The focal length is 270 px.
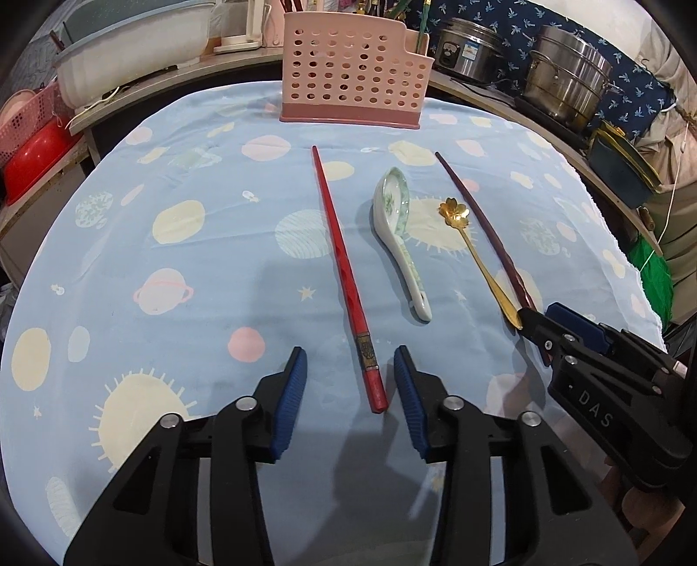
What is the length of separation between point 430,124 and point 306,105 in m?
0.176

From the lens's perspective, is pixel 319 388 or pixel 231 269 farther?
pixel 231 269

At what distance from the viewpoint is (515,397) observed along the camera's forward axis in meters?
0.123

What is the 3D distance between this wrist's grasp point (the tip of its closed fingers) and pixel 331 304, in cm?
3.0

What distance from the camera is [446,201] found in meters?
0.208

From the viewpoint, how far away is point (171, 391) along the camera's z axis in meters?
0.106

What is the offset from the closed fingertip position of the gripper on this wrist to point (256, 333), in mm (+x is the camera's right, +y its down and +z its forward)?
(-47, -8, 2)

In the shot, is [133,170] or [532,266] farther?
[133,170]

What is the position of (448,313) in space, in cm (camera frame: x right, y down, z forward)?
(5.9, 1.8, 15.1)

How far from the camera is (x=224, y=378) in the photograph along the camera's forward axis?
116 mm

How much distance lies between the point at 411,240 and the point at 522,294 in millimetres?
93

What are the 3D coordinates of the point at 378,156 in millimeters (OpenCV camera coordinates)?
(30, -127, 247)

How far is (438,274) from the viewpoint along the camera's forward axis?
6.60 inches

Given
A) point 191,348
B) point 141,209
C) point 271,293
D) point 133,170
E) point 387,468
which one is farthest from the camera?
point 133,170

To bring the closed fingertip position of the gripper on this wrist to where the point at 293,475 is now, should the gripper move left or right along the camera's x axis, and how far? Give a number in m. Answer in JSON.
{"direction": "left", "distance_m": 0.024}

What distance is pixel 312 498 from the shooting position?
8.8 cm

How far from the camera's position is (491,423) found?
0.069 m

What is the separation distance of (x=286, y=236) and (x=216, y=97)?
1.087 feet

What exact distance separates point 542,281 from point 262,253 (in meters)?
0.214

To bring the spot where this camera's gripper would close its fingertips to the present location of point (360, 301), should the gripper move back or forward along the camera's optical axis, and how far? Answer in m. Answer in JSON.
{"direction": "forward", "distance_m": 0.020}

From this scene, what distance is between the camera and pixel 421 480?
0.096m

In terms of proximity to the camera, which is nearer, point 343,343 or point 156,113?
point 343,343

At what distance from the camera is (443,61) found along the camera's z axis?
686 mm

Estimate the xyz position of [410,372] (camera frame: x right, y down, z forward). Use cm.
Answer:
(2.4, 3.5, 9.8)

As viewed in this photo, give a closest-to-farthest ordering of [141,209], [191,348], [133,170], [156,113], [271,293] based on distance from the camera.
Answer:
1. [191,348]
2. [271,293]
3. [141,209]
4. [133,170]
5. [156,113]

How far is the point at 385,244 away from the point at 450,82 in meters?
0.772
